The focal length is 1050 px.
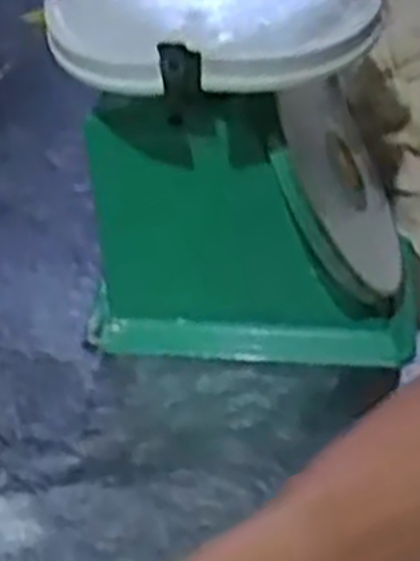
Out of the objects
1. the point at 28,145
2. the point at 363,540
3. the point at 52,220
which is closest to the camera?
the point at 363,540

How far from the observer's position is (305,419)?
78.1 centimetres

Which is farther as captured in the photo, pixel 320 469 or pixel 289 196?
pixel 289 196

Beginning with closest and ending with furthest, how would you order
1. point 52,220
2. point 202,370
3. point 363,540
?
point 363,540 < point 202,370 < point 52,220

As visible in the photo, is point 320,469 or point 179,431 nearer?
point 320,469

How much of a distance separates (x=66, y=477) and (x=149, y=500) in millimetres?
65

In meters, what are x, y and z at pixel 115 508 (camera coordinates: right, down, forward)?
(-0.065, 0.157, 0.728)

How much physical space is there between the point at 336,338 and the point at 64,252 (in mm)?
276

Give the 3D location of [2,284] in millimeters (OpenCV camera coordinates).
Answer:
(-183, 4, 929)

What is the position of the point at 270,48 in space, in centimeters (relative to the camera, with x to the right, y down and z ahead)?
(3.9, -14.7, 66.5)

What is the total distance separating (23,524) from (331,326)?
0.281m

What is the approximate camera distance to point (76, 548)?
0.709 metres

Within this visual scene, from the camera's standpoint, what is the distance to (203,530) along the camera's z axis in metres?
0.714

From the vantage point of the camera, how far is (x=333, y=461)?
412mm

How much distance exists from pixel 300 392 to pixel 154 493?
14.2 cm

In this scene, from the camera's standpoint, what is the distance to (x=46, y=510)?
2.397 ft

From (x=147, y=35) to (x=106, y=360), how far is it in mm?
278

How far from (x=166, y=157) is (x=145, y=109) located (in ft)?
0.142

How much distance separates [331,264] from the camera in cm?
78.2

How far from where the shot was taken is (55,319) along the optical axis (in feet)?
2.910

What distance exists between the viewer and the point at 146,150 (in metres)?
0.760

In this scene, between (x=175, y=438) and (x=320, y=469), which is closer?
(x=320, y=469)

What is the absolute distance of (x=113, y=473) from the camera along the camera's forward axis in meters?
0.748
